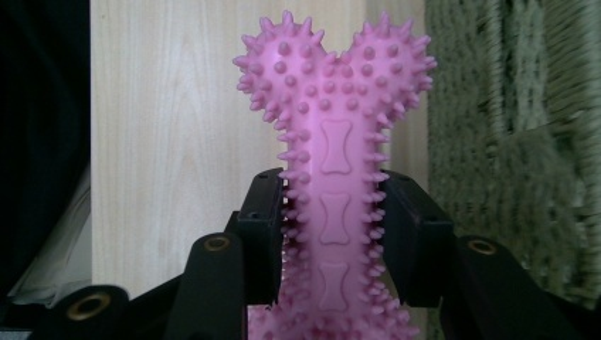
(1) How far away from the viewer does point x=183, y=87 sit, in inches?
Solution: 9 in.
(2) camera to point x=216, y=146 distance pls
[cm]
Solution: 22 cm.
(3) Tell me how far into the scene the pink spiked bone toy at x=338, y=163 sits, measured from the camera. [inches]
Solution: 3 in.
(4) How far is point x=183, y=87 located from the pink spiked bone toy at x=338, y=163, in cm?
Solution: 18 cm.
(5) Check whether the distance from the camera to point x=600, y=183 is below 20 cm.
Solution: Yes.
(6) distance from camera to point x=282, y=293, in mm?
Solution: 80 mm.
